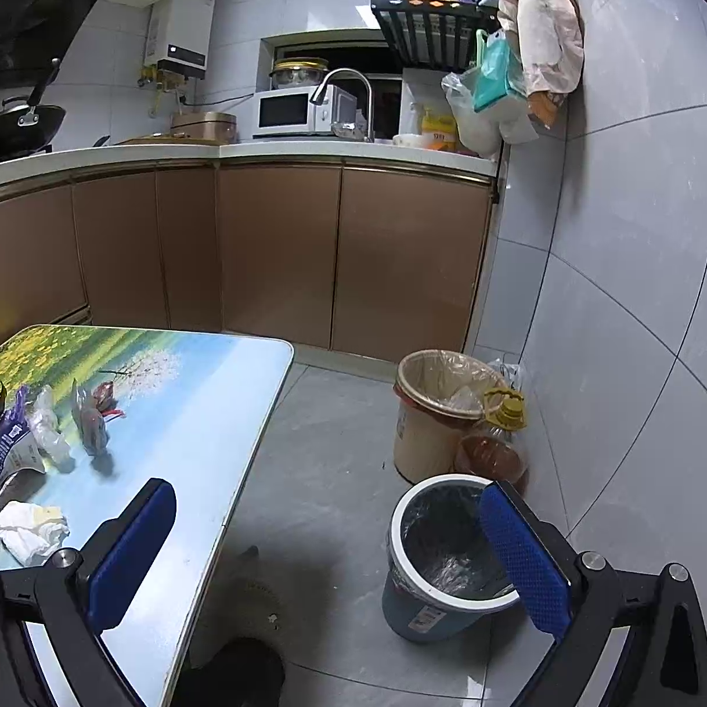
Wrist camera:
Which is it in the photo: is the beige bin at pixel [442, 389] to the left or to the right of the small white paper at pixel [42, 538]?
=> Right.
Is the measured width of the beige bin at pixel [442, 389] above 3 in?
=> Yep.
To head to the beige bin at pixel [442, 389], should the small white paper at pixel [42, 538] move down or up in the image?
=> Up.
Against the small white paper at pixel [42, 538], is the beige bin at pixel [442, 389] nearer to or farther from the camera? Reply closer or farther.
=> Farther.
